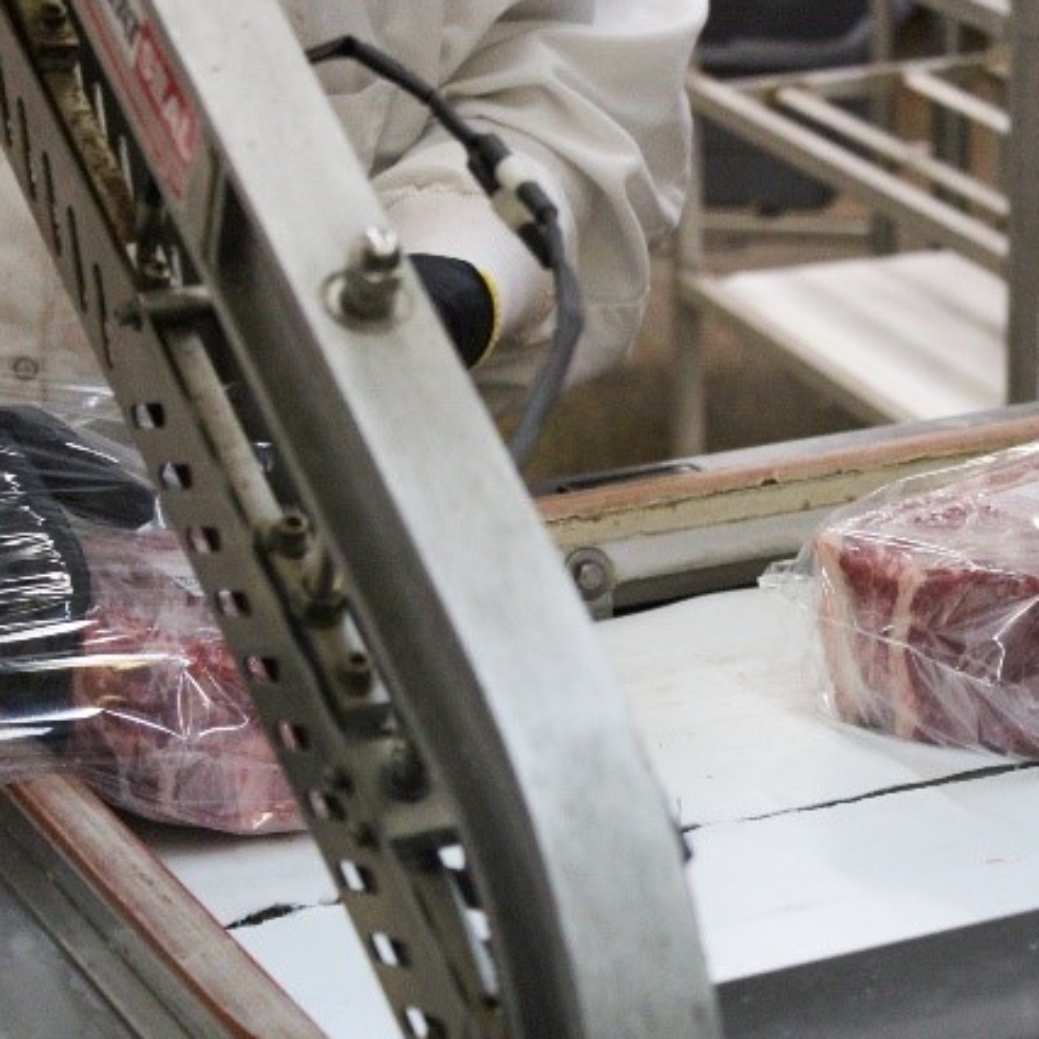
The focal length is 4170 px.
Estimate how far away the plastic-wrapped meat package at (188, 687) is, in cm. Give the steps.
Edges: (86, 526), (219, 833)
Actual size: about 15.5 cm
Apparent size = sqrt((219 - 86)^2 + (833 - 526)^2) = 335 px
Distance = focal length * actual size / apparent size = 4170 * 15.5 / 335 = 192.9 cm
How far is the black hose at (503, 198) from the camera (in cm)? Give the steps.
Edges: (314, 47), (528, 466)
Actual size: about 17.7 cm
Apparent size = sqrt((528 - 314)^2 + (466 - 47)^2) = 470 px
Distance = focal length * actual size / apparent size = 4170 * 17.7 / 470 = 157.0 cm
